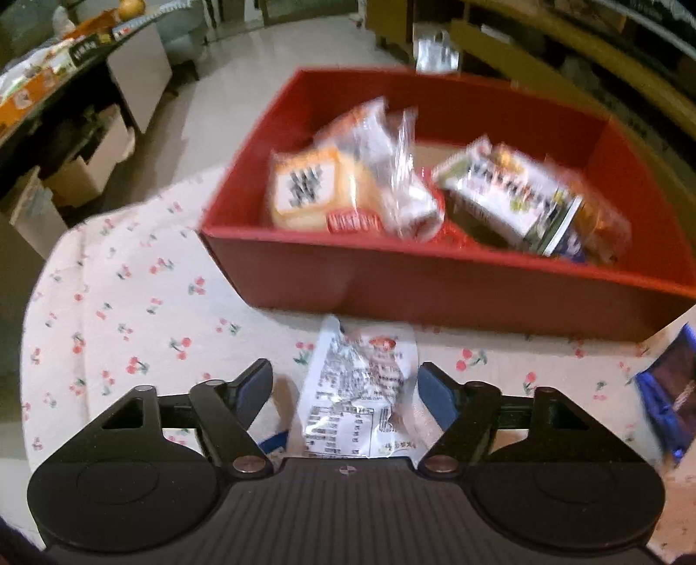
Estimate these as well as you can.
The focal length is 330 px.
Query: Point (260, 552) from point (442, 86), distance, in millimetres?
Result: 285 mm
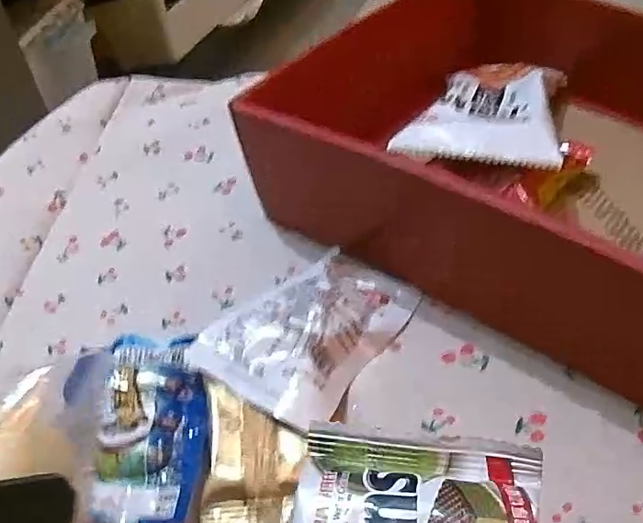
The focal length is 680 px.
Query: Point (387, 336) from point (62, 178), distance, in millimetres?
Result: 246 mm
